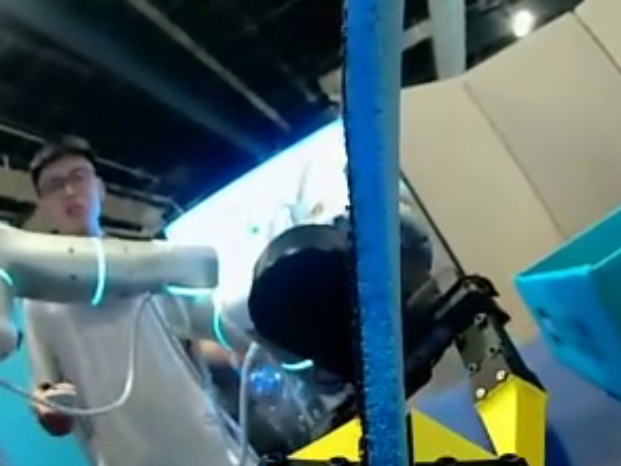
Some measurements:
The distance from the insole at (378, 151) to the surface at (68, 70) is 5.5 m.
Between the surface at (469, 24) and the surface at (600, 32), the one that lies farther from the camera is the surface at (469, 24).
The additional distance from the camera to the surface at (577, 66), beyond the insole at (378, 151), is 1.9 m.
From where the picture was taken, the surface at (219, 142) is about 6.2 m away.
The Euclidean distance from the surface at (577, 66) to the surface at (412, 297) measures 2.4 m.
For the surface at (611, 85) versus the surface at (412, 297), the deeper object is the surface at (611, 85).
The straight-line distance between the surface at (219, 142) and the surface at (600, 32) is 5.2 m.
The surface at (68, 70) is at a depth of 4.4 m.
